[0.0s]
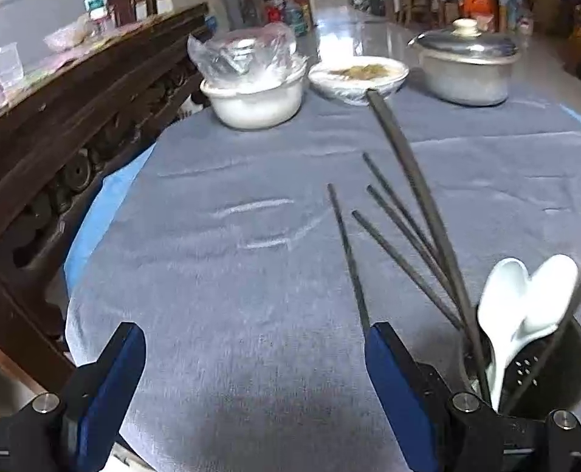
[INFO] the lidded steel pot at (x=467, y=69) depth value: 53.6 cm
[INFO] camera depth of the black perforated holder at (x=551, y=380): 16.5 cm
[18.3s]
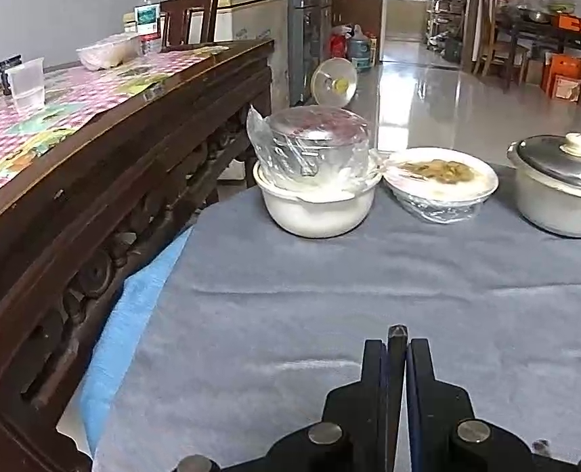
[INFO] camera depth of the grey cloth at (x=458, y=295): 46.7 cm
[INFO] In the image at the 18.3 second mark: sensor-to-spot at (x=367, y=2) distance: 399.5 cm
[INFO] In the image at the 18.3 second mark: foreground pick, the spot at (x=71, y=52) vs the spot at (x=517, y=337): the spot at (x=517, y=337)
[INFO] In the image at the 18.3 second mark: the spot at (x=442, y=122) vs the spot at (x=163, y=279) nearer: the spot at (x=163, y=279)
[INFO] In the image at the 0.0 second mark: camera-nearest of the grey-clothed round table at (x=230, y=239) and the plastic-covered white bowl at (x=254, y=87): the grey-clothed round table
